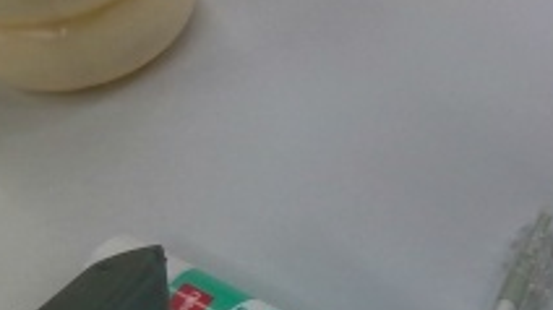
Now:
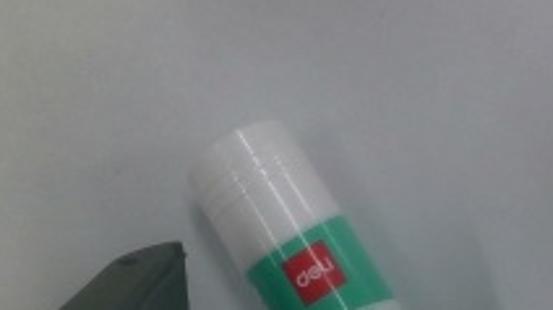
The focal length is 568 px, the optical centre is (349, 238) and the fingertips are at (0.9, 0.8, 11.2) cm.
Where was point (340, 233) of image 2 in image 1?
[196, 276]
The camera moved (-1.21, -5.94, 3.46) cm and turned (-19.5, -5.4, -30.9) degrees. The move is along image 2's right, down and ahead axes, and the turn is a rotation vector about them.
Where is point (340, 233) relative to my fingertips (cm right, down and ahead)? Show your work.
Match in image 1: (196, 276)
Lens distortion: small
With the camera's turn undone = (196, 276) rotated by (19.5, 5.4, 30.9) degrees = (298, 15)
Parallax in y = 15 − 233 = -218 px
Pixels from centre = 15 − 238 = -223 px
Depth = (focal length × move down − pixels from centre × move ahead) / parallax = (568 × (-5.94) − (-223) × 3.46) / (-218) = (-3373.92 − (-771.58)) / (-218) = -2602.34 / (-218) = 11.9 cm
Right of the camera = (x − centre x) × depth / focal length = (340 − 349) × 11.9 / 568 = -0.2 cm
Down from the camera = (y − centre y) × depth / focal length = (233 − 238) × 11.9 / 568 = -0.1 cm
From the fingertips = (right, down, depth) − fingertips = (-0.2, -0.1, 11.9) − (0.9, 0.8, 11.2) = (-1.1, -0.9, 0.7) cm
Between the fingers? maybe
